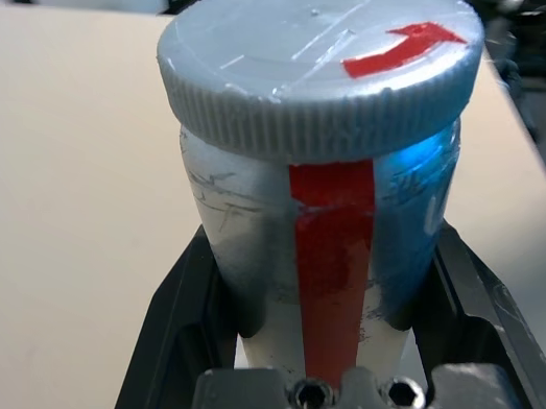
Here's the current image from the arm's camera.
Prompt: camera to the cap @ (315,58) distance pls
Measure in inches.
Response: 2.4 in.

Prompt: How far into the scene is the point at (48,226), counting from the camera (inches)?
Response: 11.4 in.

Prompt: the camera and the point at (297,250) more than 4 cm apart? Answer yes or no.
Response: Yes.

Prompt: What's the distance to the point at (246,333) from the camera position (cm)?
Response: 10.1 cm.

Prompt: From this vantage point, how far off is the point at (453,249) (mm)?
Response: 90 mm.

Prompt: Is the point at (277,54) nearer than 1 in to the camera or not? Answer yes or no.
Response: No.

